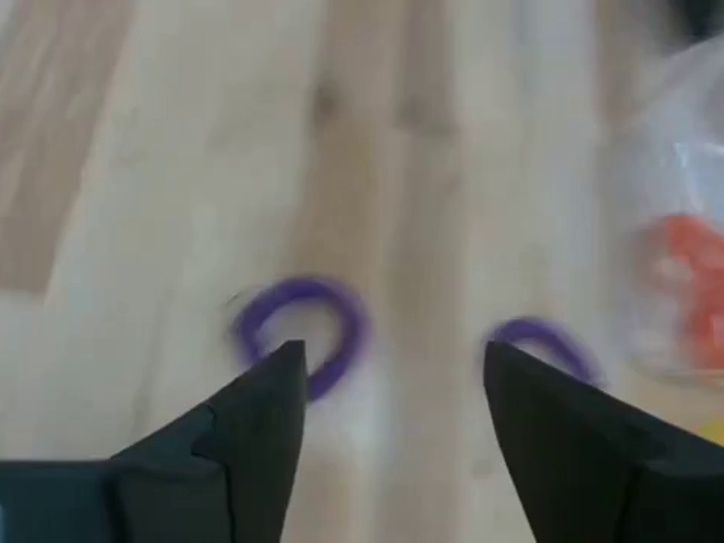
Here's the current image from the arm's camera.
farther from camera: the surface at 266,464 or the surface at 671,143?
the surface at 671,143
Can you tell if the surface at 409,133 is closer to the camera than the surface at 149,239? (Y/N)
N
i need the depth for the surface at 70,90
0.199 m
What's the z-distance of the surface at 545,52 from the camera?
0.298 m
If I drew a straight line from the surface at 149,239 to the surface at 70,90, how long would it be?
0.073 m
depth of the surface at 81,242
0.182 m
